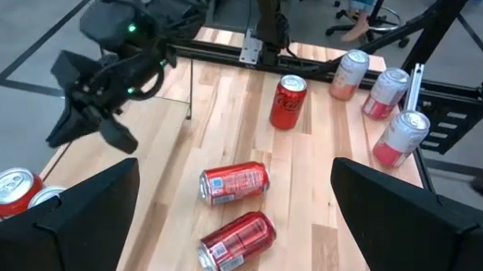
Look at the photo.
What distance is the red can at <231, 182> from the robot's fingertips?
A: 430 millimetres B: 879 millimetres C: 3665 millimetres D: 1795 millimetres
A
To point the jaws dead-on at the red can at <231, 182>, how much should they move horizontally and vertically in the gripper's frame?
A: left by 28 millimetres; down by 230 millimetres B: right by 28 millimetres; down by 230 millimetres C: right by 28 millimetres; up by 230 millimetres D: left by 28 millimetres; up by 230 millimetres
B
